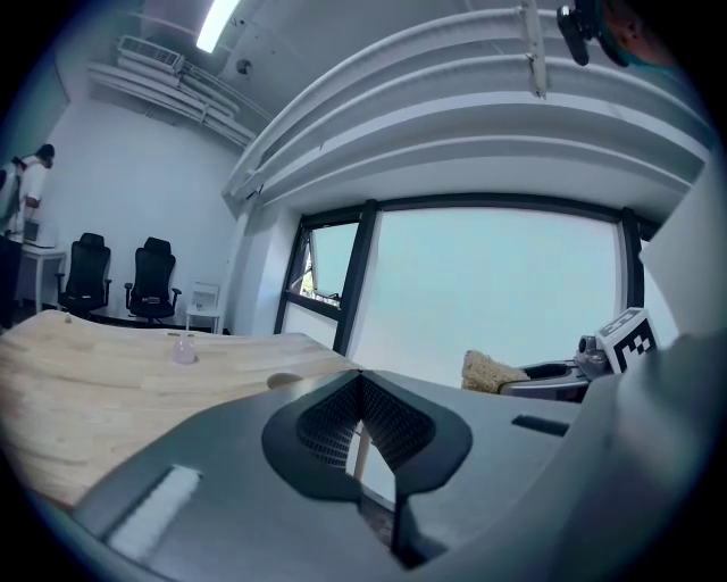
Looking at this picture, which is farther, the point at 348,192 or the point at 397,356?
the point at 348,192

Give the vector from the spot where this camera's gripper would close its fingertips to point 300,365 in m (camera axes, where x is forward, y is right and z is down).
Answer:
(0.529, -0.253, 0.267)

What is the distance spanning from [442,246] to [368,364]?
36.30 inches

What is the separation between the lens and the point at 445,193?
92.4 centimetres

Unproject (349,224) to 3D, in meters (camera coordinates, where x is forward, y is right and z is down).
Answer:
(1.501, -0.104, -0.565)

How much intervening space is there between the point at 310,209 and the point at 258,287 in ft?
3.09

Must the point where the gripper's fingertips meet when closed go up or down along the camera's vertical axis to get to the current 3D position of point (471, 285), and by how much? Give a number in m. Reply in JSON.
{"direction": "up", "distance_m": 0.058}

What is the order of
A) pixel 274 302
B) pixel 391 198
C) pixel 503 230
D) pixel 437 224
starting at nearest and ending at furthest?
1. pixel 503 230
2. pixel 437 224
3. pixel 391 198
4. pixel 274 302

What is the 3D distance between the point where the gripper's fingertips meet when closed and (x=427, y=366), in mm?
981

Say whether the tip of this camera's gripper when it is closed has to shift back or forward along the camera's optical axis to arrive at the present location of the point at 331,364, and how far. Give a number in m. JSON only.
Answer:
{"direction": "forward", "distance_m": 0.612}

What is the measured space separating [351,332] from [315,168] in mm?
1364

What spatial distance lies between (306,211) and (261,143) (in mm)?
798

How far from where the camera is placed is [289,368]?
1.918ft

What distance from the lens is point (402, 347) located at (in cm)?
102.1

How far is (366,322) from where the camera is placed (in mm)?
1205

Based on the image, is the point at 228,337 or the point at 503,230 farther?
the point at 503,230

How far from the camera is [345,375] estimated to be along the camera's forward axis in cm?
9.8

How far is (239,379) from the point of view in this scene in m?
0.42

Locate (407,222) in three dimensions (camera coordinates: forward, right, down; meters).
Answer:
(1.119, 0.320, -0.446)

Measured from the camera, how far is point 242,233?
1848mm

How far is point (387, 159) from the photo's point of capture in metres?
0.88

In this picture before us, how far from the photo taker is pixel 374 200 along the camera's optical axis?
121.2 cm

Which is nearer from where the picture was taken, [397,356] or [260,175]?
[397,356]

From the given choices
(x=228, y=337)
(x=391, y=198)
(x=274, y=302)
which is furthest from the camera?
(x=274, y=302)

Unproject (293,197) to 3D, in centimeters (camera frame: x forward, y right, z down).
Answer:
(147.2, -64.2, -85.8)

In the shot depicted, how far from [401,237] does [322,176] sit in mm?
836

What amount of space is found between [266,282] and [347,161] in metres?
1.32
